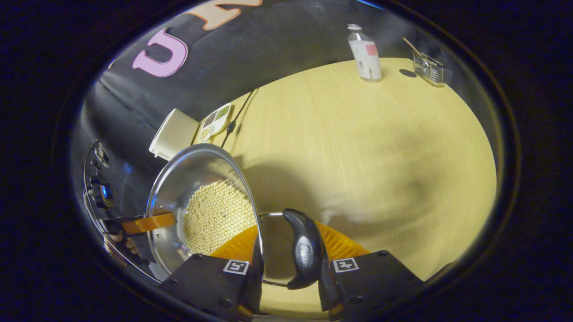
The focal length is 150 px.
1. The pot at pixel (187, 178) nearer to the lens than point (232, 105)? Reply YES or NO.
YES
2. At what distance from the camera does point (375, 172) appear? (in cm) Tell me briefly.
Point (375, 172) sits 19.6 cm from the camera.
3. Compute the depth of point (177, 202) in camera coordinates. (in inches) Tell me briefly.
Seen from the camera, point (177, 202) lies at a depth of 8.8 in.
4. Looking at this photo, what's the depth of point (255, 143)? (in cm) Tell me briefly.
Point (255, 143) appears at a camera distance of 34.3 cm.
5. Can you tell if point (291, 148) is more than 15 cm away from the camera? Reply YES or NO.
YES
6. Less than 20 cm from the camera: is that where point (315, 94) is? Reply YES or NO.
NO
